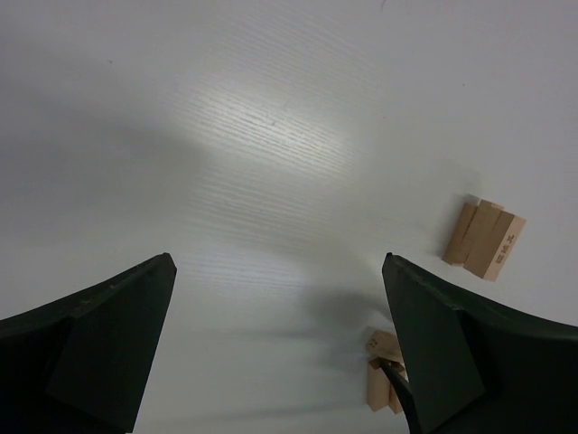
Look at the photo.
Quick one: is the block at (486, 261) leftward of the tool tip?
no

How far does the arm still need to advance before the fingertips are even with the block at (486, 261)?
12.5 centimetres

